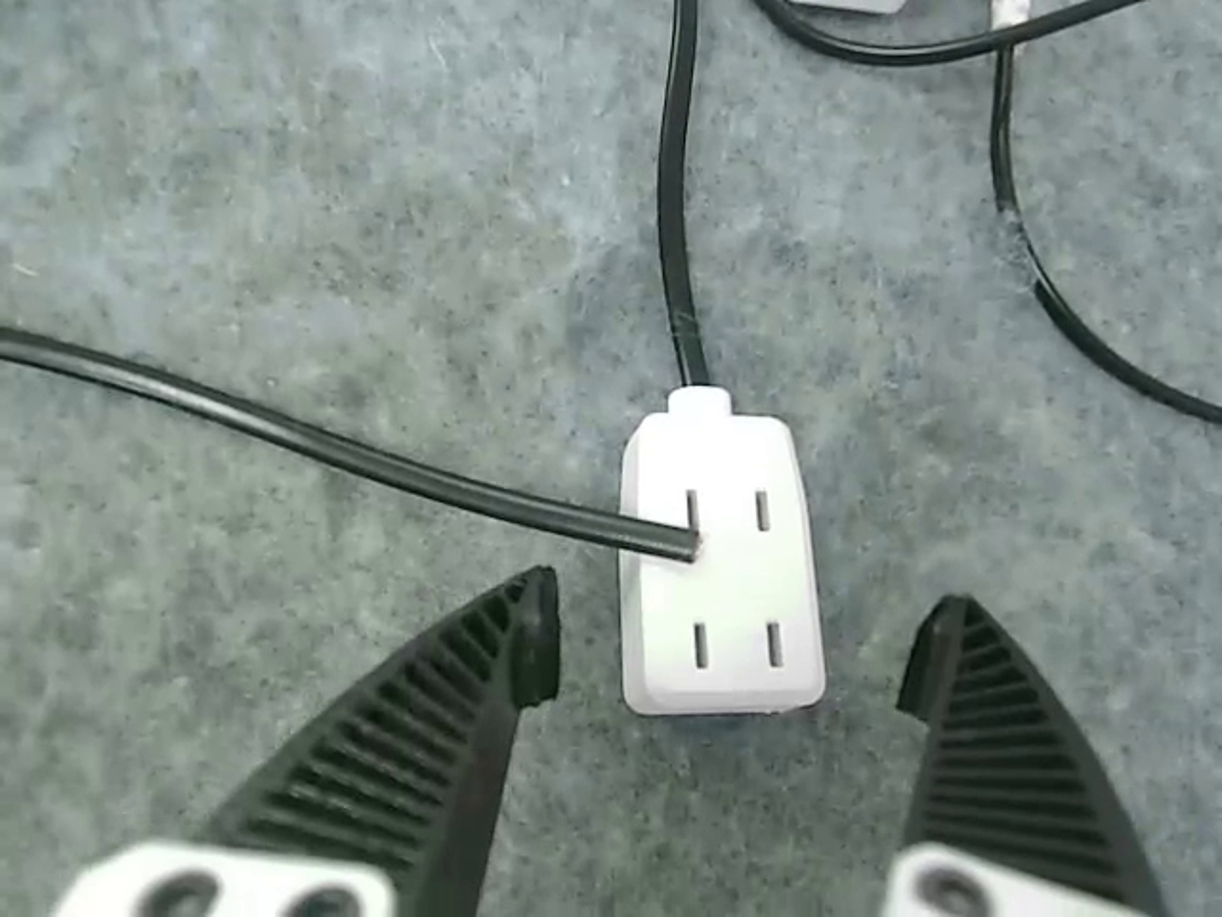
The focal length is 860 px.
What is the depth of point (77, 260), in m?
0.149
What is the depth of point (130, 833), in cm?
13.1
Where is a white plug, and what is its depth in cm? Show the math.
Location: (722, 639)
Edges: (715, 388), (724, 710)
Size in pixels = √((724 − 715)² + (710 − 388)²) = 322 px
Physical size ≈ 5.6 cm
Distance from the camera = focal length × physical size / size in pixels = 860 × 5.6 / 322 = 15.0 cm
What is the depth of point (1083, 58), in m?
0.205
